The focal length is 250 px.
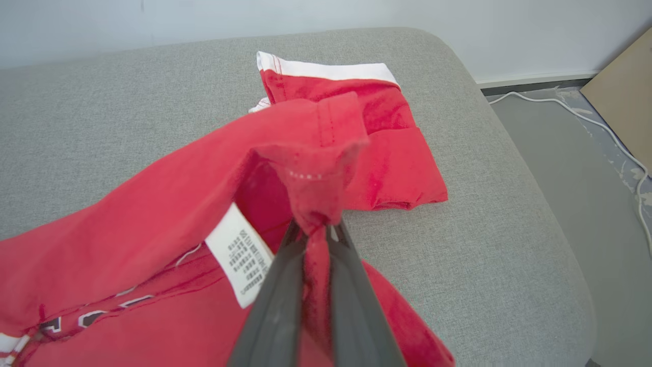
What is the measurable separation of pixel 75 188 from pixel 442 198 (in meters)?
0.346

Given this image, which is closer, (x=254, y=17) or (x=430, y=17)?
(x=254, y=17)

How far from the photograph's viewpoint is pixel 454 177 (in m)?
0.266

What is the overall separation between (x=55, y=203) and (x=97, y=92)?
146mm

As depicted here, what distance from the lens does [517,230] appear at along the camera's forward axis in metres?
0.242

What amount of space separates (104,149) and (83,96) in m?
0.100

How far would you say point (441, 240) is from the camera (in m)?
0.234

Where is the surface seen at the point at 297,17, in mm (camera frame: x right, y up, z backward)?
(-51, 308, -460)

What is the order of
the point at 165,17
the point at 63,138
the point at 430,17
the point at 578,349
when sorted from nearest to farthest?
the point at 578,349 < the point at 63,138 < the point at 165,17 < the point at 430,17

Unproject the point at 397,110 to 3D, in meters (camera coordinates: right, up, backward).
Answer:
(0.073, 0.073, -0.254)

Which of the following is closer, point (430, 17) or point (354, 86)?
point (354, 86)

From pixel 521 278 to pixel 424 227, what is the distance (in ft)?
0.314

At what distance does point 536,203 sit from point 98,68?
0.545 meters

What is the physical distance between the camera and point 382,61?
0.351 m

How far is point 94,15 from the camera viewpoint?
38.4 centimetres

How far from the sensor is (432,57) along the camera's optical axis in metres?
0.373

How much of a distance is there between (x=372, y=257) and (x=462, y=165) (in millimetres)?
147

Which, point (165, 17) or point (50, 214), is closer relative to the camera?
point (50, 214)

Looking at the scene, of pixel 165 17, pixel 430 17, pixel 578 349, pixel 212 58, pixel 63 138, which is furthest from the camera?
pixel 430 17

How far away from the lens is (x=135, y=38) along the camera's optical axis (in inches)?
17.02

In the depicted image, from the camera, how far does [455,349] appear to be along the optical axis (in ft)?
0.637

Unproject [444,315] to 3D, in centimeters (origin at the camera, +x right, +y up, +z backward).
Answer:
(9.9, -11.0, -20.6)

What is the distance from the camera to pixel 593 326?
0.206m
